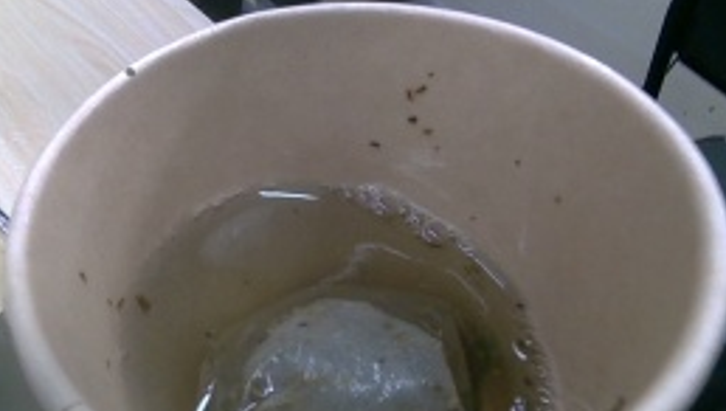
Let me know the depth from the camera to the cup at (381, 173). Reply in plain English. Roughly 13.3 centimeters from the viewpoint.
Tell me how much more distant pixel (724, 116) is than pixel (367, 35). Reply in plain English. 121.4 centimeters farther.
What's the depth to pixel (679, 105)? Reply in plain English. That's 137.0 centimeters.
